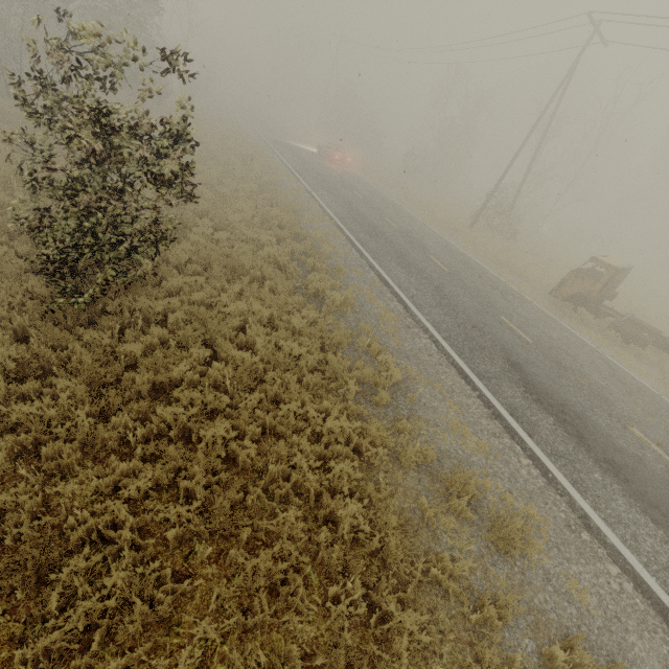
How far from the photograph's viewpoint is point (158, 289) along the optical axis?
26.8 ft

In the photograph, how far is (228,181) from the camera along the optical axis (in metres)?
16.4

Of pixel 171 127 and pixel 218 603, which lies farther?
pixel 171 127

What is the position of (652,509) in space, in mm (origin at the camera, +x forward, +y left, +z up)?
(6527, -6211, -3417)

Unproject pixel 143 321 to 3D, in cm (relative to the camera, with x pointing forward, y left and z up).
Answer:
(741, 422, 29)

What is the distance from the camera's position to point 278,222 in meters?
13.7

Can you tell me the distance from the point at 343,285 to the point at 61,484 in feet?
28.6

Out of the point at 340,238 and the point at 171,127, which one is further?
the point at 340,238

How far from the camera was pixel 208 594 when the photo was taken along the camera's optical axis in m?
4.01

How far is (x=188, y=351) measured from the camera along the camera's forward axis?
23.5ft

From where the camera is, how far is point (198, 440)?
5.57m

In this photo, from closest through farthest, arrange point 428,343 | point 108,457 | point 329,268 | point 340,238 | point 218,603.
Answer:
point 218,603 → point 108,457 → point 428,343 → point 329,268 → point 340,238

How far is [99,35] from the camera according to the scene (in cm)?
426

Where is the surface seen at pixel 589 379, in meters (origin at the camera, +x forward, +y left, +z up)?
(10.07, -7.66, -1.37)

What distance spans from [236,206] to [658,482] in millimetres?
15489

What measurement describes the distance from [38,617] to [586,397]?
1157 centimetres

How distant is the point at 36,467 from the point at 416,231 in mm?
18367

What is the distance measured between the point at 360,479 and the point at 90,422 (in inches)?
174

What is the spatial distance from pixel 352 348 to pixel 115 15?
31.3 m

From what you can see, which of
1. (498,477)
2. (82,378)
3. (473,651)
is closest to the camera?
(473,651)

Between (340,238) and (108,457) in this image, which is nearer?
(108,457)

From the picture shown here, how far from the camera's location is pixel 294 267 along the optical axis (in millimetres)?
11172
